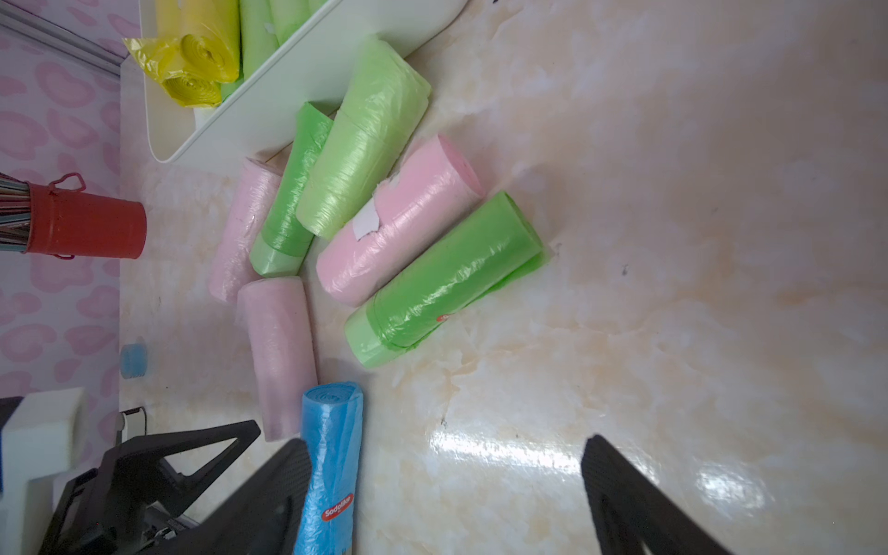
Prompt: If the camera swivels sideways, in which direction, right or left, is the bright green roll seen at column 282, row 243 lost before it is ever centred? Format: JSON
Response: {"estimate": "right"}

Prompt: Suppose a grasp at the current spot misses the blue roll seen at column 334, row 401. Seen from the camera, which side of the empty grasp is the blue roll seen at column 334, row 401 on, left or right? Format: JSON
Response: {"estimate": "left"}

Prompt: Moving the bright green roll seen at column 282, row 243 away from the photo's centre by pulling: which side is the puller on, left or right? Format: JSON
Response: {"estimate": "left"}

